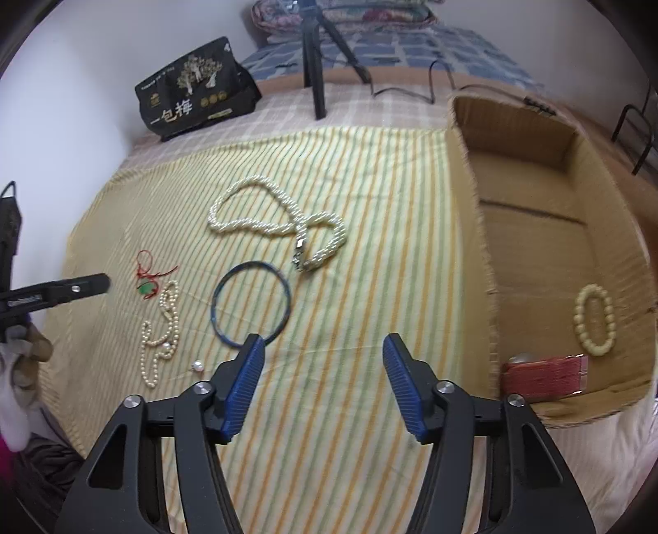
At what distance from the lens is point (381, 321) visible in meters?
0.16

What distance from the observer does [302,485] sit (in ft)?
0.40

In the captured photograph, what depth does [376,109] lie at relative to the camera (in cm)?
27.9

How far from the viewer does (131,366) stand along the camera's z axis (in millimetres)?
186

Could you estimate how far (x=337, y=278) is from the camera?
0.598ft

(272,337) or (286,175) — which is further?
(286,175)

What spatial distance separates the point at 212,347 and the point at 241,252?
0.08 metres

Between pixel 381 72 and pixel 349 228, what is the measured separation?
1.201ft

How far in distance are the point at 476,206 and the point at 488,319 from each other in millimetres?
63

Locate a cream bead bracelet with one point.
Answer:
(594, 321)

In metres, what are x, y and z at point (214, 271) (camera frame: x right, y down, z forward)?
(-0.096, -0.001, 0.208)

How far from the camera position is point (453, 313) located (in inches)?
6.02

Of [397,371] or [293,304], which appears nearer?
[397,371]

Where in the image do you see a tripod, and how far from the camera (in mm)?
(315, 62), 251 mm

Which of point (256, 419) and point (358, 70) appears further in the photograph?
point (358, 70)

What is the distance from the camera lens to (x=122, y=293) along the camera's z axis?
0.744ft

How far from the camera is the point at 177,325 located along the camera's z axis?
0.633ft

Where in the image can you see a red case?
[547, 376]

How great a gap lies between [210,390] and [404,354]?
74mm

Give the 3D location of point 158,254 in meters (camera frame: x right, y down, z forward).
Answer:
(-0.185, -0.022, 0.240)

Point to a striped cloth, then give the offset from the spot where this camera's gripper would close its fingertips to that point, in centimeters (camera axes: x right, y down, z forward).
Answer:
[350,255], offset (1.9, -5.0, 5.8)
